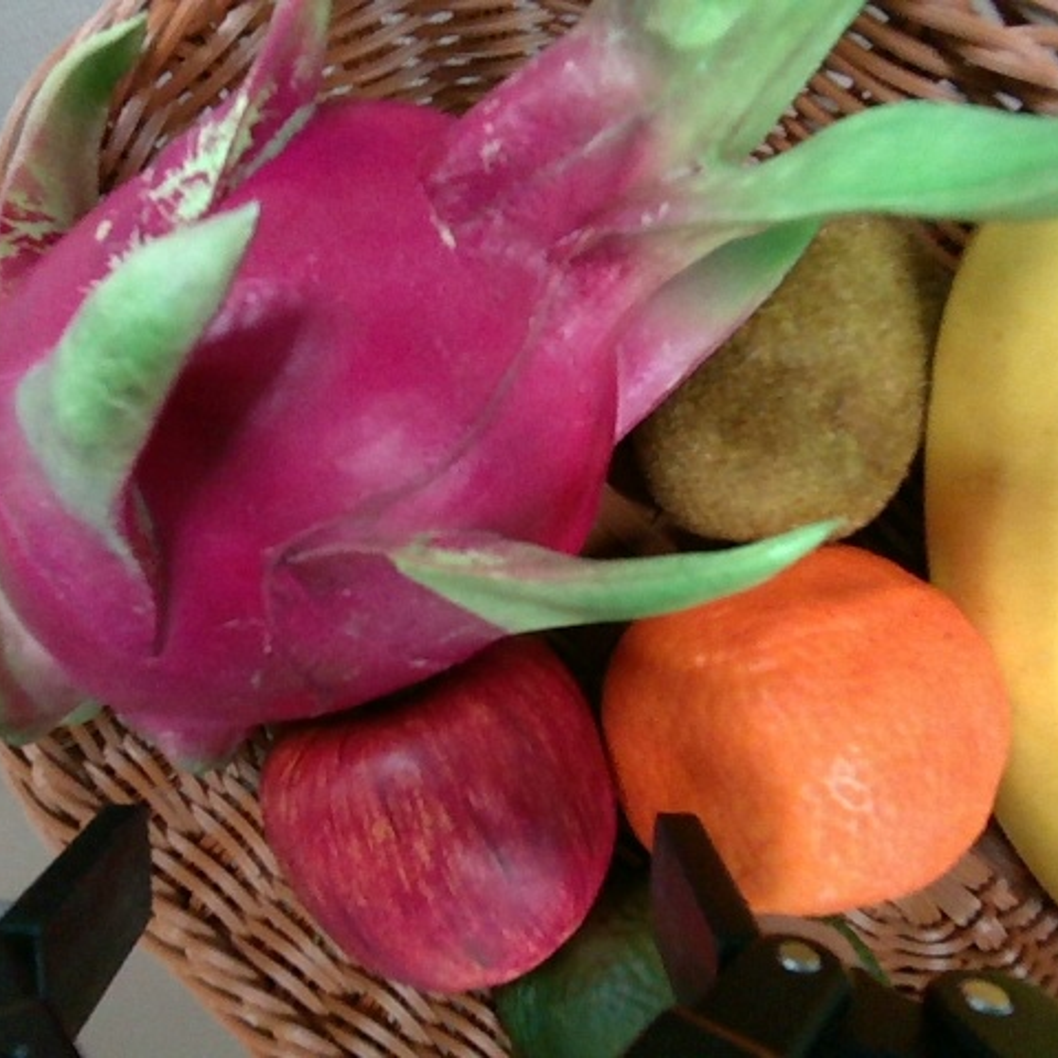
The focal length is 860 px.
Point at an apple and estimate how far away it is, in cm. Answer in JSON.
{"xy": [446, 812], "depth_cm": 14.8}
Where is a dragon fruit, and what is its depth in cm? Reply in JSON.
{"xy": [298, 422], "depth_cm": 10.6}
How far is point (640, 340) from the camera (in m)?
0.151
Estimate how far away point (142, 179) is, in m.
0.121
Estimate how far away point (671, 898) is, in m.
0.135
